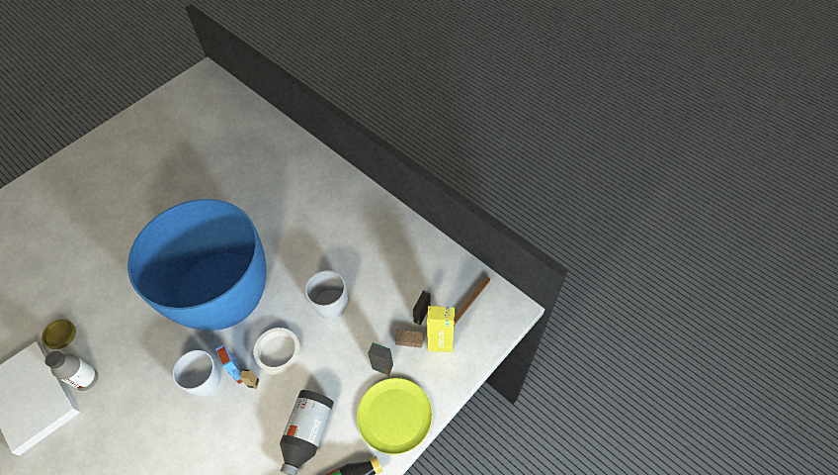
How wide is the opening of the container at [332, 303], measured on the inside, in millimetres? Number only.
75

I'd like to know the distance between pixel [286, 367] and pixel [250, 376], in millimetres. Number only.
72

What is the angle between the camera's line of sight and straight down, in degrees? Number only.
32

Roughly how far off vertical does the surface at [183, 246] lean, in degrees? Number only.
14

